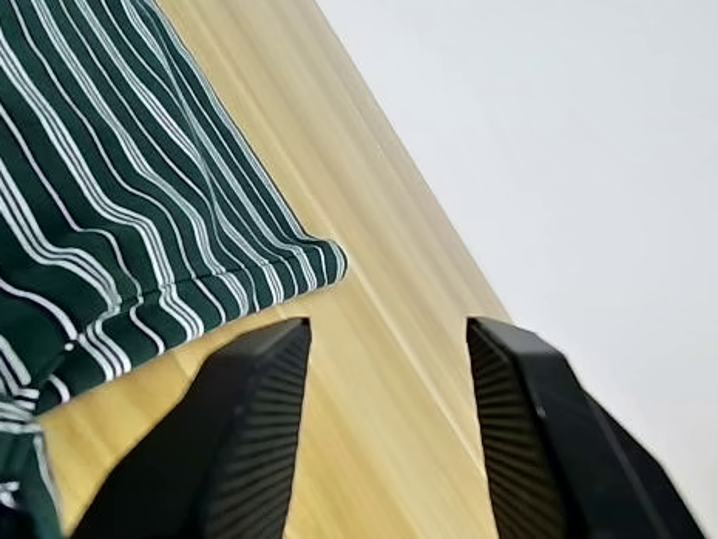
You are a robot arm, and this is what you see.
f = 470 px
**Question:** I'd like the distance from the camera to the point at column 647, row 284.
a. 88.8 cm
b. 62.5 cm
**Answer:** b

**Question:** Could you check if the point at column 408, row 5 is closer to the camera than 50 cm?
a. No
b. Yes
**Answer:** a

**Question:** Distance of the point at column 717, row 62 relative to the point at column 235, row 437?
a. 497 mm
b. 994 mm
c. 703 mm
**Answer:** c

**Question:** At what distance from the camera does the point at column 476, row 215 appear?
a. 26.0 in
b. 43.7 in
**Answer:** a

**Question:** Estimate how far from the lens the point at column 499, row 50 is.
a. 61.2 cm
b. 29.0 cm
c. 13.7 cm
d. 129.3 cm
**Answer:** a

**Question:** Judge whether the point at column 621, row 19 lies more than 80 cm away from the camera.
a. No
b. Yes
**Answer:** a

